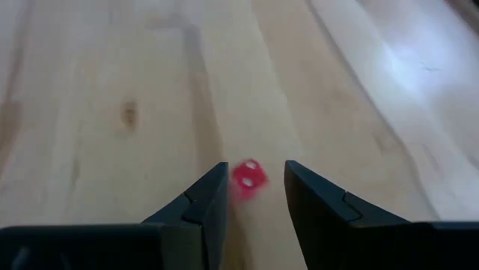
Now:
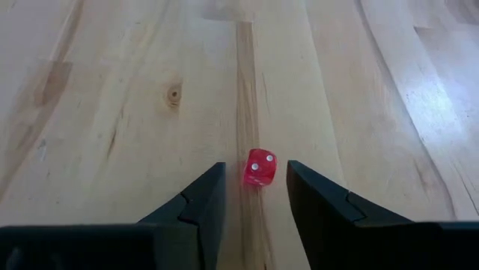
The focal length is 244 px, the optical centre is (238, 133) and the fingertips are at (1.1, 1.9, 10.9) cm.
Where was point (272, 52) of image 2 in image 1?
[222, 52]
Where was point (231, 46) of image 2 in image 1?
[181, 54]
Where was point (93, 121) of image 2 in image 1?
[53, 154]
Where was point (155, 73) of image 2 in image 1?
[107, 95]
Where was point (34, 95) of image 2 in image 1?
out of view
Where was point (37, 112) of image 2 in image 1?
out of view
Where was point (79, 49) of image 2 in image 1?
[26, 86]
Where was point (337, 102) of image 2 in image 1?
[294, 91]
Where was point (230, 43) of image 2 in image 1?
[180, 50]
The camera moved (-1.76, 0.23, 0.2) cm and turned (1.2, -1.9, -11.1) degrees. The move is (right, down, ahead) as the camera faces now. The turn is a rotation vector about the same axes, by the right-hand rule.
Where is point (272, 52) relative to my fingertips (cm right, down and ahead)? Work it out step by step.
In image 1: (222, 52)
Lens distortion: small
Corrected for the turn = (222, 52) rotated by (-1.2, 1.9, 11.1) degrees = (245, 57)
Shift in x = 245 − 272 = -27 px
Pixels from centre = 245 − 238 = 7 px
Depth = (focal length × move right − pixels from centre × move ahead) ÷ shift = (244 × (-1.76) − 7 × 0.2) ÷ (-27) = (-429.44 − 1.4) ÷ (-27) = -430.84 ÷ (-27) = 16.0 cm
Right of the camera = (x − centre x) × depth ÷ focal length = (272 − 238) × 16.0 ÷ 244 = 2.2 cm
Down from the camera = (y − centre y) × depth ÷ focal length = (52 − 133) × 16.0 ÷ 244 = -5.3 cm
Offset = (right, down, depth) − fingertips = (2.2, -5.3, 16.0) − (1.1, 1.9, 10.9) = (1.1, -7.2, 5.1) cm
Between the fingers? no
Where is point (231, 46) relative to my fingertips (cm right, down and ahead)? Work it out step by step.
In image 1: (181, 54)
Lens distortion: small
Corrected for the turn = (181, 54) rotated by (-1.2, 1.9, 11.1) degrees = (205, 51)
Shift in x = 205 − 231 = -26 px
Pixels from centre = 205 − 238 = -33 px
Depth = (focal length × move right − pixels from centre × move ahead) ÷ shift = (244 × (-1.76) − (-33) × 0.2) ÷ (-26) = (-429.44 − (-6.6)) ÷ (-26) = -422.84 ÷ (-26) = 16.3 cm
Right of the camera = (x − centre x) × depth ÷ focal length = (231 − 238) × 16.3 ÷ 244 = -0.5 cm
Down from the camera = (y − centre y) × depth ÷ focal length = (46 − 133) × 16.3 ÷ 244 = -5.8 cm
Offset = (right, down, depth) − fingertips = (-0.5, -5.8, 16.3) − (1.1, 1.9, 10.9) = (-1.6, -7.7, 5.4) cm
Between the fingers? no
